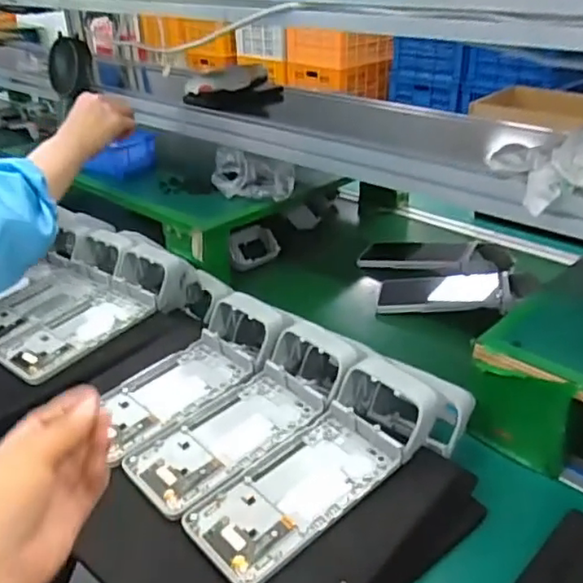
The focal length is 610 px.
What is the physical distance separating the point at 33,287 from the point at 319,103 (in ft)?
1.92

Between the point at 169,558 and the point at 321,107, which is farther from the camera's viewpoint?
the point at 321,107

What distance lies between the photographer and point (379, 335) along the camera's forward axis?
82.0cm

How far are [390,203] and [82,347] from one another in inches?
28.02

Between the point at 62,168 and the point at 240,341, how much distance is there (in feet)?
1.29

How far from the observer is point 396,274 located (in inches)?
37.02

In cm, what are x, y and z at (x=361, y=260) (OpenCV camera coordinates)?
(11.1, -4.9, 97.0)

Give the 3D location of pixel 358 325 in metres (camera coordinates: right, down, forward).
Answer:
(0.092, 0.046, 0.832)

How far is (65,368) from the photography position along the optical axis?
62.9 cm

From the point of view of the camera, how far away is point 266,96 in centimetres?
104.9

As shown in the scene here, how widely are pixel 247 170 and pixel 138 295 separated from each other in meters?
0.29

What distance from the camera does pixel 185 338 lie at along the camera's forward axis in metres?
0.66

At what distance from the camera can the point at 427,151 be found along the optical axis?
1091 mm

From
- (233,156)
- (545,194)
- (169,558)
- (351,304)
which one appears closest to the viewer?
(169,558)

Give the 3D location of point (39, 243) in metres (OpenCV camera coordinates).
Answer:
(-0.303, -0.058, 0.732)

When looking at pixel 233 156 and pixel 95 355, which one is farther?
pixel 233 156

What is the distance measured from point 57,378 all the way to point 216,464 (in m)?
0.22

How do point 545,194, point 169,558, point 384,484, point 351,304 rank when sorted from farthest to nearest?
point 351,304 > point 545,194 > point 384,484 > point 169,558

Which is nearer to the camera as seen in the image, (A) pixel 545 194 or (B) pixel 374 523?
(B) pixel 374 523

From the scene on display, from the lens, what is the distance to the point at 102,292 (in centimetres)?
75.0

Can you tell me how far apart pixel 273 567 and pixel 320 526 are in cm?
4.5

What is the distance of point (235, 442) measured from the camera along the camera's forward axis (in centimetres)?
51.5

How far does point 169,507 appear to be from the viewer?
0.46 m
